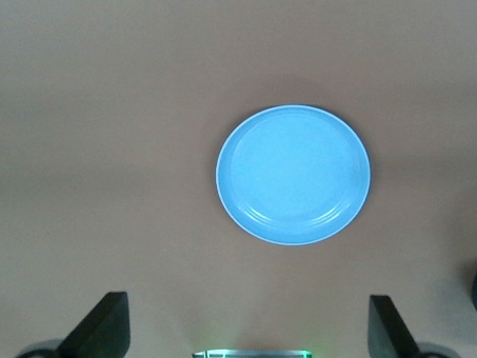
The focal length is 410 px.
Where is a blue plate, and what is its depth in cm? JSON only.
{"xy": [292, 167], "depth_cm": 53.7}
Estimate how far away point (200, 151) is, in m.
0.537
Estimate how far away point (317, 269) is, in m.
0.600
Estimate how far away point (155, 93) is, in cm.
51.1
